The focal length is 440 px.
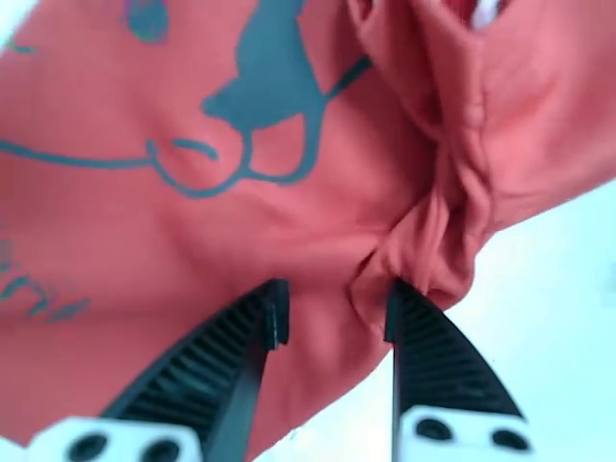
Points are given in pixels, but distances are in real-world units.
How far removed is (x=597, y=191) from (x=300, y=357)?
0.107m

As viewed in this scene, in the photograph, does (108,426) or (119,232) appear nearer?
(108,426)

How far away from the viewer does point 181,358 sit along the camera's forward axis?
9.6 cm

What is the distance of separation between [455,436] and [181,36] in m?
0.107

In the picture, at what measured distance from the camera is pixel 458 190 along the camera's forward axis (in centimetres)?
12.7

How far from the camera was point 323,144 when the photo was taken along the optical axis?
12.6cm

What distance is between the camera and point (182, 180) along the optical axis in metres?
0.128

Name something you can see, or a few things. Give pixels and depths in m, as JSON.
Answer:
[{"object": "red shirt", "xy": [145, 221], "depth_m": 0.135}]

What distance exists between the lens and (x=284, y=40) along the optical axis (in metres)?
0.115

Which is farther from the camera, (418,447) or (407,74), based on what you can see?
(407,74)

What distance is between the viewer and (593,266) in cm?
14.4

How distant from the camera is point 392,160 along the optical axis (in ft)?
0.425

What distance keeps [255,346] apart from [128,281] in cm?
5.8

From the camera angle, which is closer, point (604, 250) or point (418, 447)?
point (418, 447)

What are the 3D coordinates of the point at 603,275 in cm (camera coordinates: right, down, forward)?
(10.2, 1.7, 14.6)

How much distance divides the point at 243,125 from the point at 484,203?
71 mm

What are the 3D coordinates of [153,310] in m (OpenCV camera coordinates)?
(-0.049, 0.029, 0.150)

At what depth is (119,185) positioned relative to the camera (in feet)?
0.423
